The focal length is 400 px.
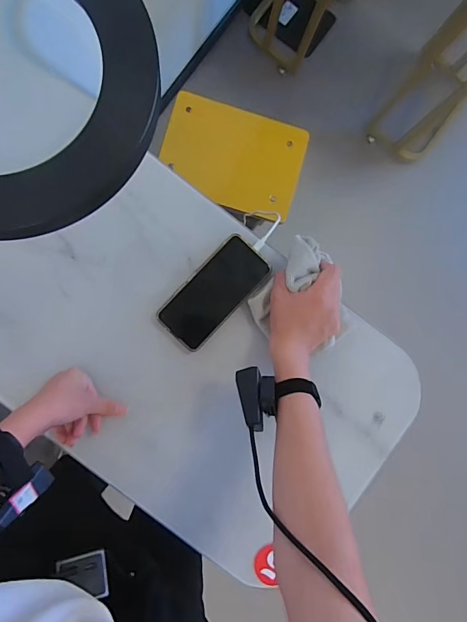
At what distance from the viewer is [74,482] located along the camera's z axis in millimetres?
616

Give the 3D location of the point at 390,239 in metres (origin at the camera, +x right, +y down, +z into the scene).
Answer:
(0.739, -0.340, 1.918)

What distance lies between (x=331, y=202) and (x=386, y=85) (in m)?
0.538

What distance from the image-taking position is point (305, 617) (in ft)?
0.977

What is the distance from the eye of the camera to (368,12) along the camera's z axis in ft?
5.277

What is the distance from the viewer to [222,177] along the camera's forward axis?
41.34 inches

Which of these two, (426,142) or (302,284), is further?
(426,142)

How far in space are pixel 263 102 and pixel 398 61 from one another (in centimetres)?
62.9

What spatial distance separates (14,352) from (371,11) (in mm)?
1855

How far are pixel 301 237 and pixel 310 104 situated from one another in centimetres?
165.8

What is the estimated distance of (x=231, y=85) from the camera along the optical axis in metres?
1.525

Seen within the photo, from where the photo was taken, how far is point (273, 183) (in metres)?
1.039

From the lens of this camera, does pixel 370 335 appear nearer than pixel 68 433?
No

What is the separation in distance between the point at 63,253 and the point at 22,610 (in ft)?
1.332

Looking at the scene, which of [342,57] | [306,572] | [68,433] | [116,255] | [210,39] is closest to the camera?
[306,572]

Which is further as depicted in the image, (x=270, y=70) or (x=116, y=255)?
(x=270, y=70)

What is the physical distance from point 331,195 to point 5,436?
1.818 meters

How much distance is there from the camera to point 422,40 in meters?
1.594

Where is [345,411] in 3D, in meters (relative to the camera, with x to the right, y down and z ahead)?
(0.164, 0.147, 0.595)

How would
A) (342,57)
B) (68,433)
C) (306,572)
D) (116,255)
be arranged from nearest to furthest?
(306,572)
(68,433)
(116,255)
(342,57)

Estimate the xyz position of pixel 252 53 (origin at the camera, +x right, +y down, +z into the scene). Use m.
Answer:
(0.069, -0.948, 1.449)

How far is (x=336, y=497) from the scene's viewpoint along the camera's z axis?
0.379 m

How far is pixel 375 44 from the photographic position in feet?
5.512
